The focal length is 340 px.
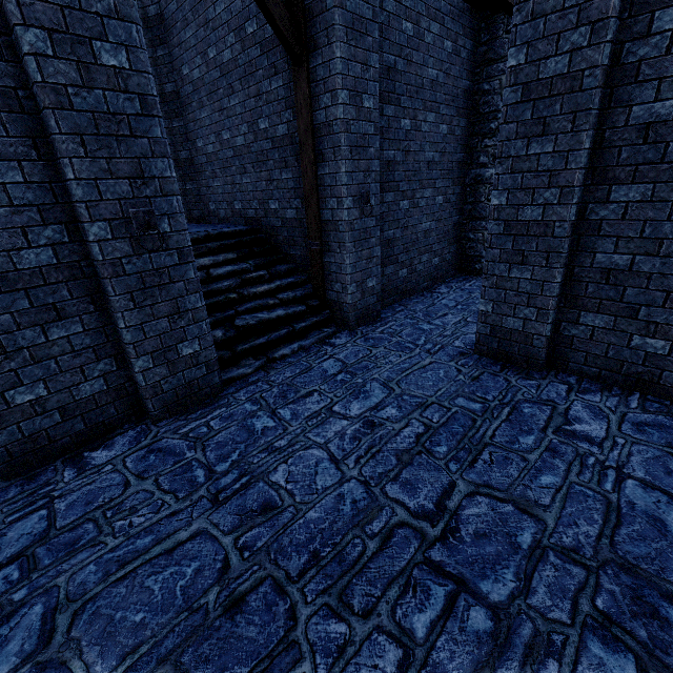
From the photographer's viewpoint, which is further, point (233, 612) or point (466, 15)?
point (466, 15)

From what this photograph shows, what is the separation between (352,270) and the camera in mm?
6199

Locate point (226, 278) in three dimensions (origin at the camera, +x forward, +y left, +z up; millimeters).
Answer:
(6656, 2174, 1154)

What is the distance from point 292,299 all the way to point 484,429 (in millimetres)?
4303

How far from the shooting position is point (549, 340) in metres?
4.70

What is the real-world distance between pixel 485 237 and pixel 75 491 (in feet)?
32.1

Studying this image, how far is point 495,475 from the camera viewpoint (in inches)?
126

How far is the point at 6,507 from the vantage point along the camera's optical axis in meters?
3.22

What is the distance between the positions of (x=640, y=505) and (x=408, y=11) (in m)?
8.02

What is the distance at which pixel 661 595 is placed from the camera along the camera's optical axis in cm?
223

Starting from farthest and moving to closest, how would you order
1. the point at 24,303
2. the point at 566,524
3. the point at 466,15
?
the point at 466,15, the point at 24,303, the point at 566,524

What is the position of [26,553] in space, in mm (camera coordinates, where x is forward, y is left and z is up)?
(2775, 2554, -1791)

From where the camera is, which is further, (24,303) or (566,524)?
(24,303)

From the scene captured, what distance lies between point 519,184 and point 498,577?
4.23 meters

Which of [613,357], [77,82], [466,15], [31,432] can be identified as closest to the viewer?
[77,82]

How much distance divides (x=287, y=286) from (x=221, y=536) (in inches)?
196

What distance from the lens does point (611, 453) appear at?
11.0 ft

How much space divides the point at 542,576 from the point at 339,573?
1.44m

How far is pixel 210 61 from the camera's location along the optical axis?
719cm

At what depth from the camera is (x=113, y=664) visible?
2076 mm

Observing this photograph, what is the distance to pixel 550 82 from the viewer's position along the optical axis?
372 centimetres

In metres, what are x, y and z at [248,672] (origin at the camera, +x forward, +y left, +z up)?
(2.00, 0.52, -2.00)

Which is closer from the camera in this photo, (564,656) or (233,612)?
(564,656)
